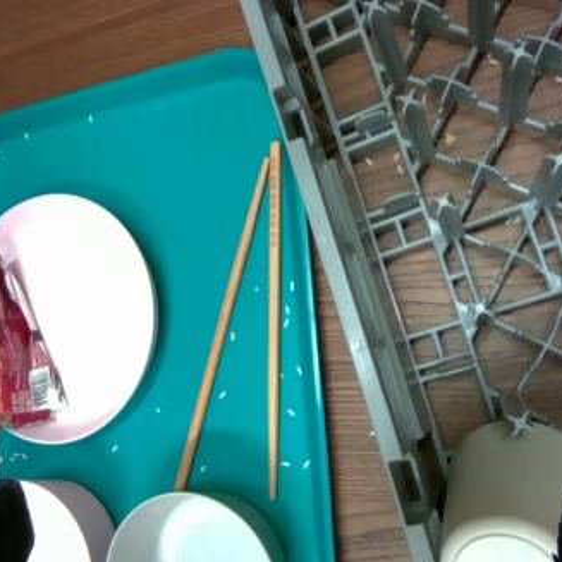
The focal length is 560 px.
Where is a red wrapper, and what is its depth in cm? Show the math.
Pixel: (12, 392)
Endpoints: (14, 279), (14, 427)
Span in pixels = 427 - 279 = 148 px
Physical span ≈ 11.4 cm
Distance = focal length * physical span / span in pixels = 560 * 11.4 / 148 = 43.1 cm
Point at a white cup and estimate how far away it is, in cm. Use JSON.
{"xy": [516, 473], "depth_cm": 25.4}
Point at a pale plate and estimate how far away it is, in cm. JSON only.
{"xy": [59, 232], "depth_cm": 42.7}
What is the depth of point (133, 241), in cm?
39.2
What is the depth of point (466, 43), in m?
0.341
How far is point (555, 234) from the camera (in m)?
0.314
